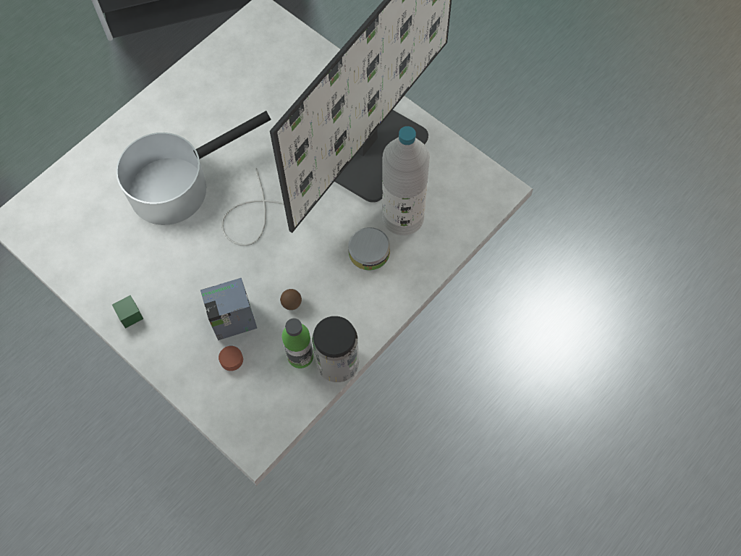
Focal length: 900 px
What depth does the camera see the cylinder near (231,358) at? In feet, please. about 5.7 ft
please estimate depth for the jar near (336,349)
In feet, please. about 5.3 ft
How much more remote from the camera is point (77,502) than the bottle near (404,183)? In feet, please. about 2.9 ft
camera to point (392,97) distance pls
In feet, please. about 6.2 ft
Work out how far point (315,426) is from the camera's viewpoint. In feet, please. about 8.7 ft
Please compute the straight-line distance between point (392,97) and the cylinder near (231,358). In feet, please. about 2.1 ft
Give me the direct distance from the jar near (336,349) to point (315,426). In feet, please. about 3.6 ft
